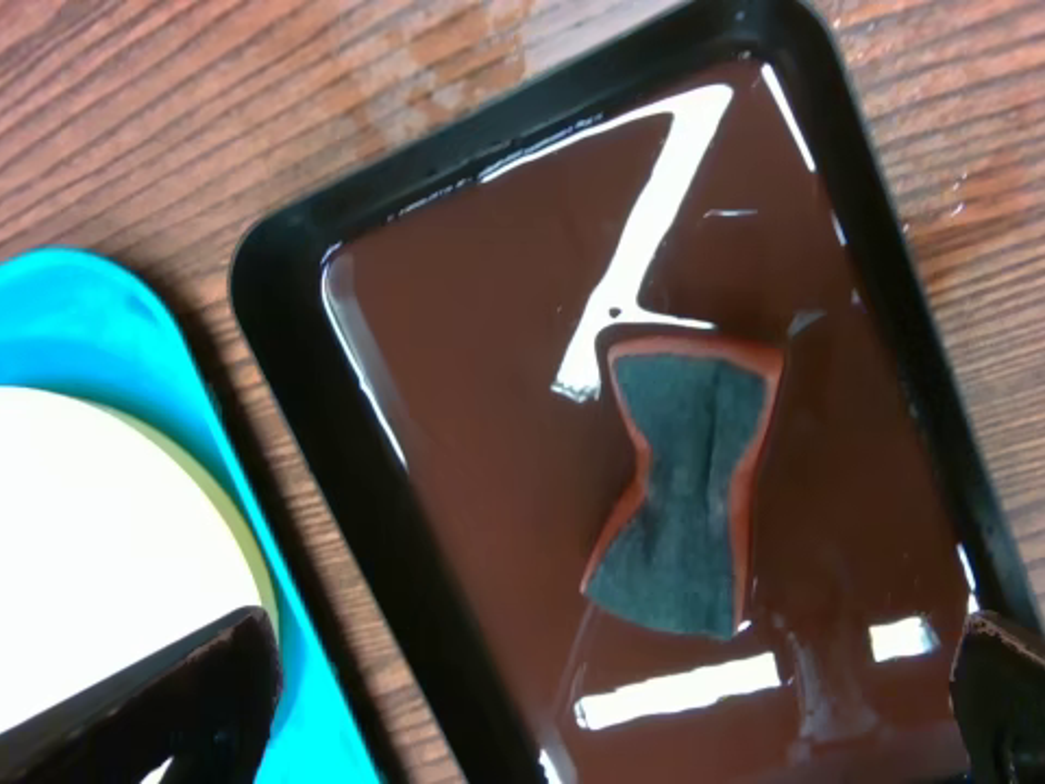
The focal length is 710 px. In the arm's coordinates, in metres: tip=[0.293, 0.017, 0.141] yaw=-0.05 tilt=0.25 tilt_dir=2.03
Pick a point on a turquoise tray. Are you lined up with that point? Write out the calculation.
Turquoise tray: at (162, 371)
Spot straight below the gripper: (665, 421)
Gap right in the image ≈ -0.191 m
Gap up in the image ≈ 0.004 m
Image right, in the arm's axes = (cos(yaw), sin(yaw)) = (cos(-0.05), sin(-0.05)) = (0.999, -0.050)
Image up, in the arm's axes = (-sin(yaw), cos(yaw)) = (0.050, 0.999)
Move = gap right · image right + gap up · image up = -0.191 · (0.999, -0.050) + 0.004 · (0.050, 0.999) = (-0.191, 0.014) m
New position = tip + move = (0.293, 0.017) + (-0.191, 0.014) = (0.102, 0.031) m
Distance to move = √((-0.191)² + 0.014²) = 0.192 m
Lined up (within 0.02 m)? 0.192 ≥ 0.02, so no
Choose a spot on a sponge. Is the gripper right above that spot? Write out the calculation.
Sponge: at (684, 491)
Spot straight below the gripper: (665, 421)
Gap right in the image ≈ 0.007 m
Gap up in the image ≈ -0.022 m
Image right, in the arm's axes = (cos(yaw), sin(yaw)) = (cos(-0.05), sin(-0.05)) = (0.999, -0.050)
Image up, in the arm's axes = (-sin(yaw), cos(yaw)) = (0.050, 0.999)
Move = gap right · image right + gap up · image up = 0.007 · (0.999, -0.050) + (-0.022) · (0.050, 0.999) = (0.006, -0.022) m
New position = tip + move = (0.293, 0.017) + (0.006, -0.022) = (0.299, -0.005) m
Distance to move = √(0.006² + (-0.022)²) = 0.023 m
Lined up (within 0.02 m)? 0.023 ≥ 0.02, so no
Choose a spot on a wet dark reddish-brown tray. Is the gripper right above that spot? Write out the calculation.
Wet dark reddish-brown tray: at (466, 286)
Spot straight below the gripper: (665, 421)
Gap right in the image ≈ -0.069 m
Gap up in the image ≈ 0.038 m
Image right, in the arm's axes = (cos(yaw), sin(yaw)) = (cos(-0.05), sin(-0.05)) = (0.999, -0.050)
Image up, in the arm's axes = (-sin(yaw), cos(yaw)) = (0.050, 0.999)
Move = gap right · image right + gap up · image up = -0.069 · (0.999, -0.050) + 0.038 · (0.050, 0.999) = (-0.067, 0.041) m
New position = tip + move = (0.293, 0.017) + (-0.067, 0.041) = (0.226, 0.058) m
Distance to move = √((-0.067)² + 0.041²) = 0.079 m
Lined up (within 0.02 m)? 0.079 ≥ 0.02, so no
